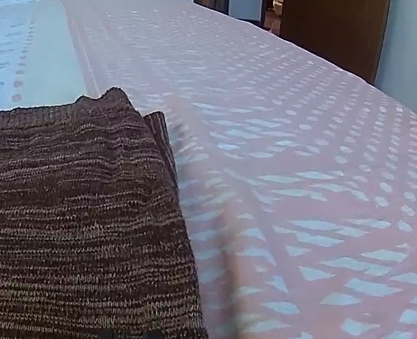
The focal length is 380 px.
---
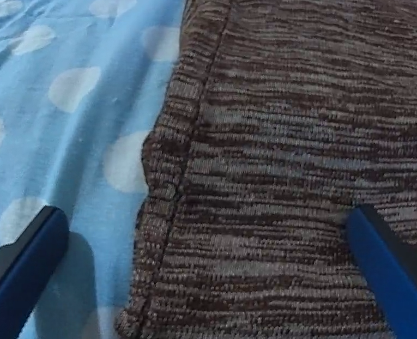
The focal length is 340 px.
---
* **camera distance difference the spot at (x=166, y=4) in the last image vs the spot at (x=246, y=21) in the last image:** 3.2 centimeters
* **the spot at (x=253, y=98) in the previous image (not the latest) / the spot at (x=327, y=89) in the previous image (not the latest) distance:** 12.7 centimeters
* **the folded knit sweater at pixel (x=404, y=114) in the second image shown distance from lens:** 12.6 centimeters
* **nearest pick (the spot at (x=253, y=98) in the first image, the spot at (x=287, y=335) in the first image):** the spot at (x=287, y=335) in the first image
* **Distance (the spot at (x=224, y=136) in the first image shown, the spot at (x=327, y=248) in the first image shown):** 11.7 centimeters
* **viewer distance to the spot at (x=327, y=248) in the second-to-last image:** 17.9 centimeters
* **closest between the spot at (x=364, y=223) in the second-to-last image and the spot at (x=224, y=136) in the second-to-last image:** the spot at (x=364, y=223) in the second-to-last image
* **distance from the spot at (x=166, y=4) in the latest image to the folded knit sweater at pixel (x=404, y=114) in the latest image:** 15.4 centimeters
